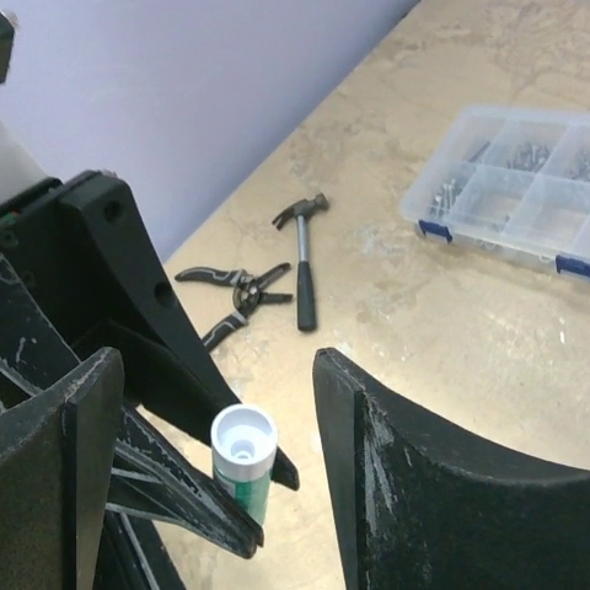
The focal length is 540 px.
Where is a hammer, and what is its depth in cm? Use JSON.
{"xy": [306, 208], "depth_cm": 60.8}
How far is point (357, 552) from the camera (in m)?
0.10
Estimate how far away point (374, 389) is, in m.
0.11
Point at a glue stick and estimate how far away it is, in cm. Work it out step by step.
Location: (245, 435)
Edges: (244, 405), (244, 508)
Size in the image = 508 - 405 = 103 px
Actual size ≈ 3.3 cm
Depth = focal length · actual size / size in the image = 540 · 3.3 / 103 = 17.3 cm
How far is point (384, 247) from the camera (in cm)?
54.2
